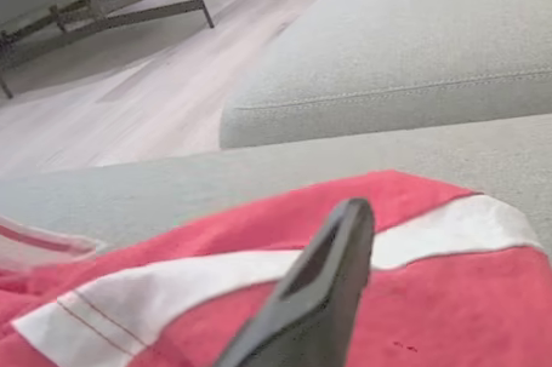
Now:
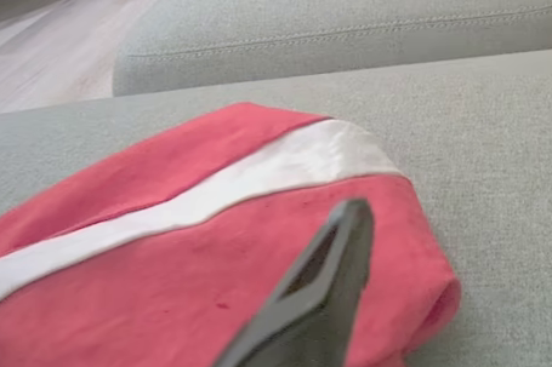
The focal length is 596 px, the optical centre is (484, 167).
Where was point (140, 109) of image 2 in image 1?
[254, 164]
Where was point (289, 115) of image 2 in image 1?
[415, 181]
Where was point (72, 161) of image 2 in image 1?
[197, 214]
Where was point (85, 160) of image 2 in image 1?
[209, 213]
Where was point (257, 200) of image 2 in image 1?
[396, 267]
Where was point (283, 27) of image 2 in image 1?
[378, 81]
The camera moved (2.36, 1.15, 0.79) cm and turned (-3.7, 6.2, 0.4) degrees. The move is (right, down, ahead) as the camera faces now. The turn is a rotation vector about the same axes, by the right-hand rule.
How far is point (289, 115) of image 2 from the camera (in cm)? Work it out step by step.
In image 1: (415, 181)
Lens distortion: small
Without the rotation = (415, 181) rotated by (3.7, -6.2, -0.4) degrees = (348, 143)
Parallax in x = 348 - 289 = 59 px
Pixels from centre = 348 - 484 = -136 px
Depth = (focal length * move right - pixels from centre * move ahead) / parallax = (596 * 2.36 - (-136) * 0.79) / 59 = (1406.56 - (-107.44)) / 59 = 1514 / 59 = 25.7 cm
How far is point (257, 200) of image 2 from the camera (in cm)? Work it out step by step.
In image 1: (396, 267)
Lens distortion: small
Without the rotation = (396, 267) rotated by (3.7, -6.2, -0.4) degrees = (330, 230)
Parallax in x = 330 - 257 = 73 px
Pixels from centre = 330 - 484 = -154 px
Depth = (focal length * move right - pixels from centre * move ahead) / parallax = (596 * 2.36 - (-154) * 0.79) / 73 = (1406.56 - (-121.66)) / 73 = 1528.22 / 73 = 20.9 cm
